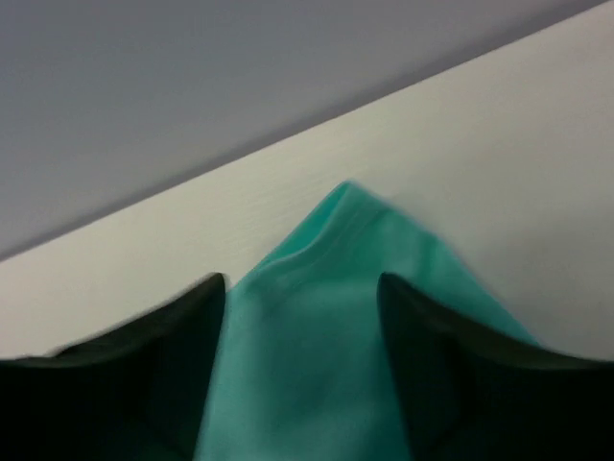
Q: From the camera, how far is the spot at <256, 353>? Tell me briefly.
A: Seen from the camera, the spot at <256, 353> lies at a depth of 16.2 cm.
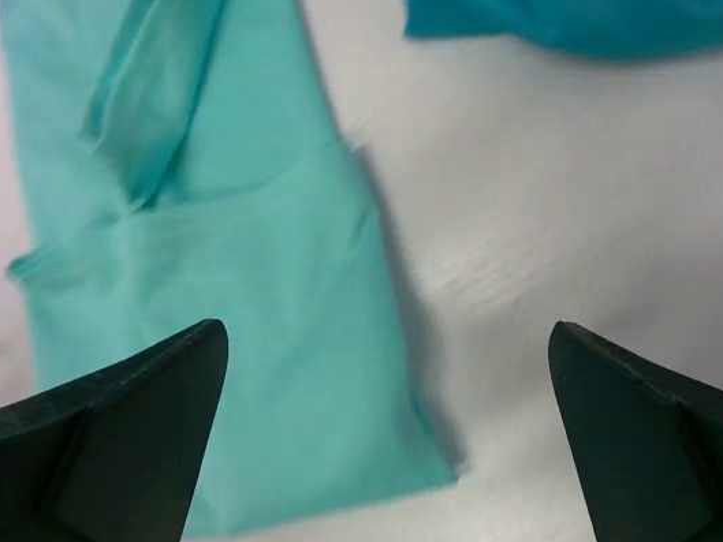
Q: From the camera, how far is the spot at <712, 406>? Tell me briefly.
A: Seen from the camera, the spot at <712, 406> lies at a depth of 8.1 cm.
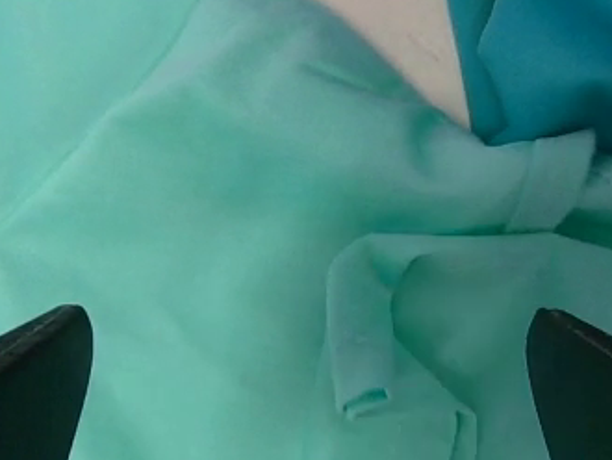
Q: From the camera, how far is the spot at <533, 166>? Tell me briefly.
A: Seen from the camera, the spot at <533, 166> lies at a depth of 19.3 cm.
